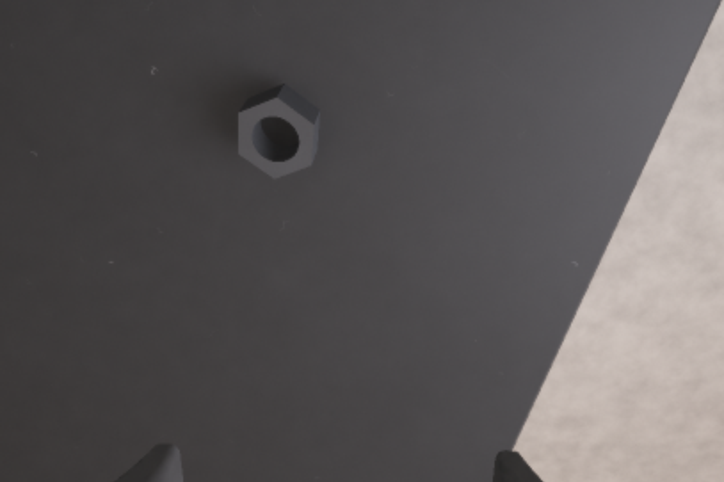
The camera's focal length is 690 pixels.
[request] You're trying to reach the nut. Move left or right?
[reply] Left
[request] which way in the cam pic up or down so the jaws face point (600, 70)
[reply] Up
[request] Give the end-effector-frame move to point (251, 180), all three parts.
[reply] 0.052m to the left; 0.013m up; 0.208m forward
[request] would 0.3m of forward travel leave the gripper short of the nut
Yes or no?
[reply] No
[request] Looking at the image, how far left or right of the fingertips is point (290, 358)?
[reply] 0.043m to the left
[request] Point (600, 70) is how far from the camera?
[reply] 0.281m
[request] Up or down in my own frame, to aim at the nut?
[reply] Up
